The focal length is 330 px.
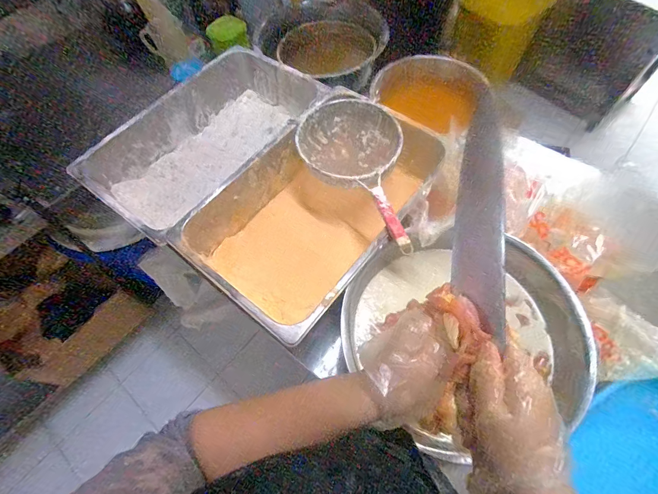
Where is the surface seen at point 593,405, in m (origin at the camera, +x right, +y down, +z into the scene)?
(0.457, 0.274, 0.572)

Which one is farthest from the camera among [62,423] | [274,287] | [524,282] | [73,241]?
[62,423]

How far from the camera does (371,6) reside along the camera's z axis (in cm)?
85.6

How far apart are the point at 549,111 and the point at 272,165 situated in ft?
6.120

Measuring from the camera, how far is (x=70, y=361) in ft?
3.697

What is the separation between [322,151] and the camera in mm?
764

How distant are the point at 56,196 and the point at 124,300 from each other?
45.3cm

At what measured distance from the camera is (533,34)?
165.4cm

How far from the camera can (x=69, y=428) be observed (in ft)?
3.818

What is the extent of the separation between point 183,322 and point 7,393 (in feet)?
1.979

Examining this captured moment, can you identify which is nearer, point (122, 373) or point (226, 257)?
point (226, 257)

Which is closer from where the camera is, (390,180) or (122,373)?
(390,180)

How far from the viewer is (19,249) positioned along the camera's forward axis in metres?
0.848

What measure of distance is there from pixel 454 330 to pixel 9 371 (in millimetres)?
1389

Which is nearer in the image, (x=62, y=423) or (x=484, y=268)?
(x=484, y=268)

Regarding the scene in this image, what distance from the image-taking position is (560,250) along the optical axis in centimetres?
60.7

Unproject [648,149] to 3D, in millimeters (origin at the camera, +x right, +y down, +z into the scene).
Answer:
(1862, -565, 1929)

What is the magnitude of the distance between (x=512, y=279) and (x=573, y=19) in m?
1.737

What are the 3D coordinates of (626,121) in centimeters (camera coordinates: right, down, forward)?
(168.3, -71.0, 187.2)

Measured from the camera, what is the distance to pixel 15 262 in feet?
2.871

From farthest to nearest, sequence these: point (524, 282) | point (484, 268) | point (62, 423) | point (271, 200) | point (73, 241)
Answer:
point (62, 423)
point (73, 241)
point (271, 200)
point (524, 282)
point (484, 268)

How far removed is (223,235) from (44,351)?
2.921ft

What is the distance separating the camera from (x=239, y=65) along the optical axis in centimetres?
87.4
